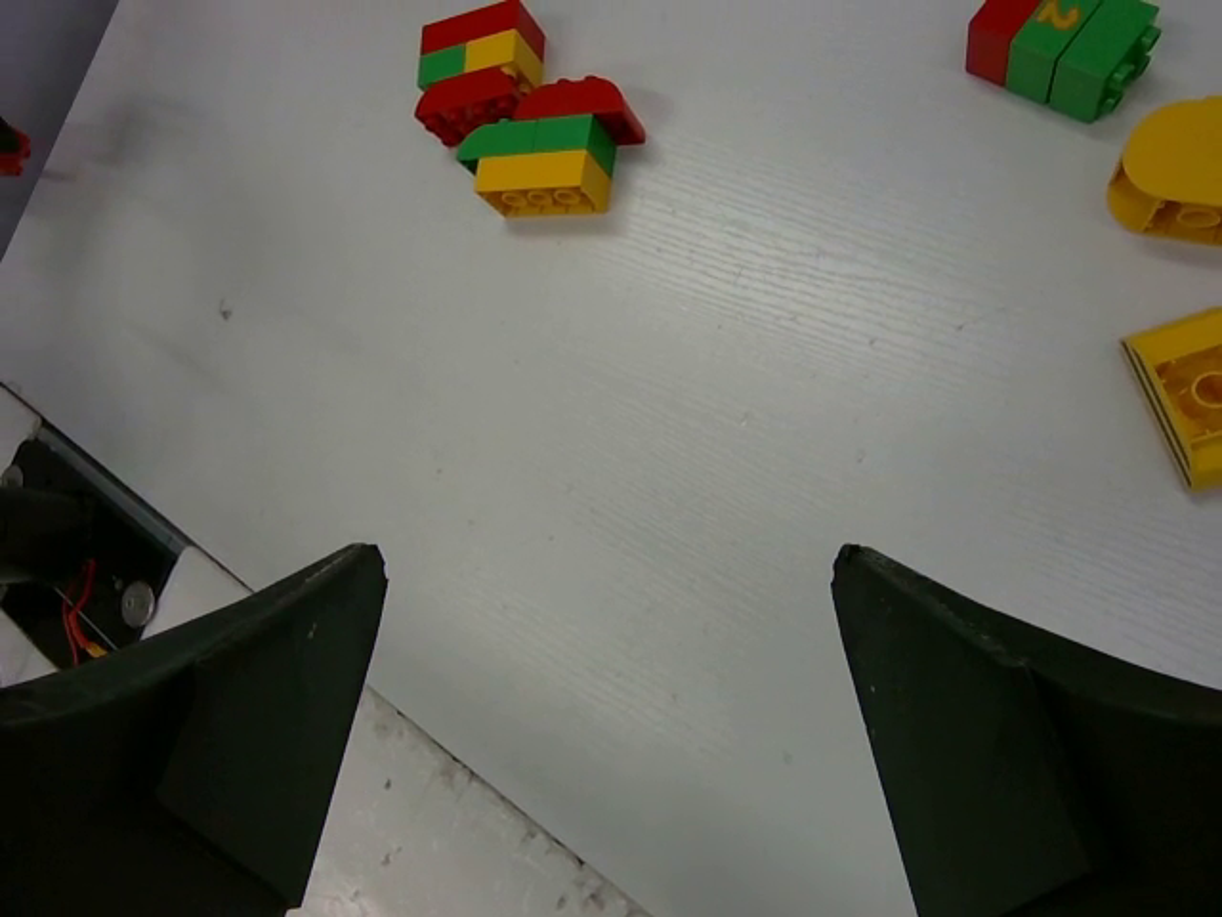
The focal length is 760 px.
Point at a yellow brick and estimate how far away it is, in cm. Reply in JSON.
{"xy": [537, 182], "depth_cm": 37.6}
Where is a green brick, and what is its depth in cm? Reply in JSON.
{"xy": [1100, 65], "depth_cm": 28.0}
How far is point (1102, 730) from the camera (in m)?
0.067
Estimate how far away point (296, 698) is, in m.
0.111
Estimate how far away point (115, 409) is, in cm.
53.3
